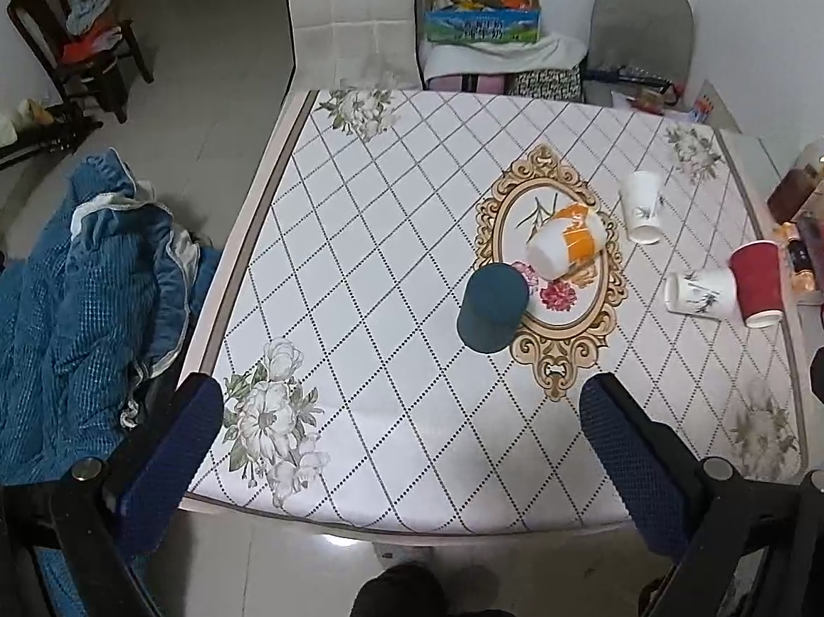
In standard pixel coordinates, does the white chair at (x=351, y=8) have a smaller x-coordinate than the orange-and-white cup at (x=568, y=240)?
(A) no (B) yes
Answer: B
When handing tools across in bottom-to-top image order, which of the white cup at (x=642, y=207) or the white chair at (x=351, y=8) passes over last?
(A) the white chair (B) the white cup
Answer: A
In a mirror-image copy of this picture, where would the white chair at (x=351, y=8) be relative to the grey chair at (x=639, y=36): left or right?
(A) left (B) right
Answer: B
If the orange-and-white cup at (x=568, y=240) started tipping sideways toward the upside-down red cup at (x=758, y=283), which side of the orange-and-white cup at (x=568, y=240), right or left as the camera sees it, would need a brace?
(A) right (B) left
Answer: A
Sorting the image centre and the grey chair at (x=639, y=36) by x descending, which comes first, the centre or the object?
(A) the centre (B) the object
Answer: B
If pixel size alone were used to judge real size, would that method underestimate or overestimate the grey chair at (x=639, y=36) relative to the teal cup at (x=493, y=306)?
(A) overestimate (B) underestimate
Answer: B
